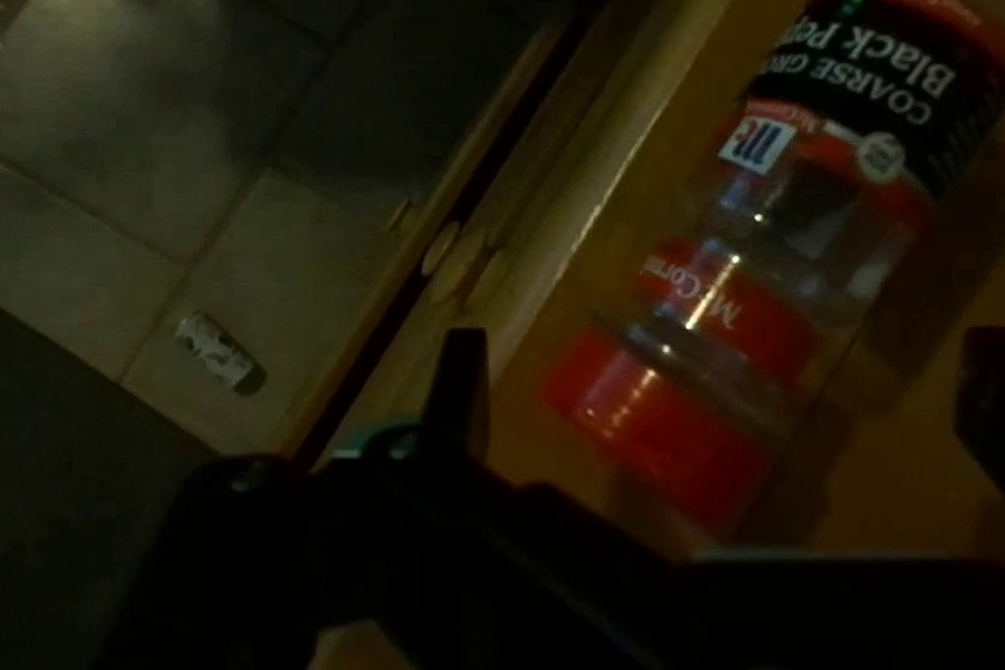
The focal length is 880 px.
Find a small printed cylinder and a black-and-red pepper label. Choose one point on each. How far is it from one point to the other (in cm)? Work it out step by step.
Small printed cylinder: pixel (214, 352), depth: about 100.8 cm
Black-and-red pepper label: pixel (871, 81), depth: about 18.1 cm
Difference in the image plane: about 48.9 cm
Depth difference = 100.8 - 18.1 = 82.7 cm
Straight-line distance = sqrt(difference in the image plane^2 + depth difference^2) = sqrt(48.9^2 + 82.7^2) = 96.1 cm
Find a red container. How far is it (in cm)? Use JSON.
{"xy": [806, 222], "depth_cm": 18.2}
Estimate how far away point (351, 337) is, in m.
0.74
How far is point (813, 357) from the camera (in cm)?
18.6
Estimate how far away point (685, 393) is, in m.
0.18
